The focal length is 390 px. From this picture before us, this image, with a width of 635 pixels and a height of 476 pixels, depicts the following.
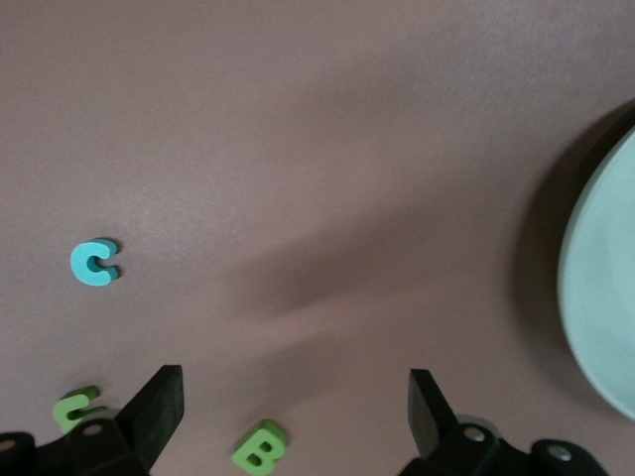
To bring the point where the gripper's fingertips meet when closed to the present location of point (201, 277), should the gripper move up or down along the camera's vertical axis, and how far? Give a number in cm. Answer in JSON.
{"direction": "up", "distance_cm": 4.3}

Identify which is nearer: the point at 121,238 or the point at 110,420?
the point at 110,420

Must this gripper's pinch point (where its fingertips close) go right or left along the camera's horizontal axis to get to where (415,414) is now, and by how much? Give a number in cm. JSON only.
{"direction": "right", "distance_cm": 4.5}

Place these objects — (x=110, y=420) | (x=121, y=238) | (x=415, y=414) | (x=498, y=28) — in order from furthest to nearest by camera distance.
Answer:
(x=121, y=238) → (x=498, y=28) → (x=415, y=414) → (x=110, y=420)

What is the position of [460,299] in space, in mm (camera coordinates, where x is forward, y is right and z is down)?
(217, 79, 33)

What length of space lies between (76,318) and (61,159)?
8.9 centimetres

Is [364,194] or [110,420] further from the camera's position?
[364,194]

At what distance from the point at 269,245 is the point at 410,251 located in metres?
0.077

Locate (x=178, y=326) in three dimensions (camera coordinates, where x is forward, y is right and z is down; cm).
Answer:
(22.0, -8.2, 4.8)

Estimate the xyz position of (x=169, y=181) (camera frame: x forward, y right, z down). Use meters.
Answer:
(0.202, -0.080, -0.032)

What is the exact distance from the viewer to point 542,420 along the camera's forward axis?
23.5 centimetres

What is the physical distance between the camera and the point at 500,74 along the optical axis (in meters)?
0.191

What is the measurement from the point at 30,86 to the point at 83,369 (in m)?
0.157

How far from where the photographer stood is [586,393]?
9.09 inches

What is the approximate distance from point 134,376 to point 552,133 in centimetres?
26.9

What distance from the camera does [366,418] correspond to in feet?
0.766

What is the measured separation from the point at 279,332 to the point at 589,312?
0.565 feet

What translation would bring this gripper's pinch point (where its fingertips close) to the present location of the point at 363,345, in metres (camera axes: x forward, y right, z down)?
(0.059, 0.035, -0.002)

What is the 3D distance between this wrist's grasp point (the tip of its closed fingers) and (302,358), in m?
0.060

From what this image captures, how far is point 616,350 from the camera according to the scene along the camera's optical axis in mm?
214

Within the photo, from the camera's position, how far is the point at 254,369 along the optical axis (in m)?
0.226

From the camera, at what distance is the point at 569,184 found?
203 millimetres

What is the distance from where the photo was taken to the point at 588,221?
198 mm

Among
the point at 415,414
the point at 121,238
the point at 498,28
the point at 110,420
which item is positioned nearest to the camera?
the point at 110,420

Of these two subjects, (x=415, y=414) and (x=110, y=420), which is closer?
(x=110, y=420)

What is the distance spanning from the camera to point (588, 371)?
196 millimetres

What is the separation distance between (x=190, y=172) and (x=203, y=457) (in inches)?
6.93
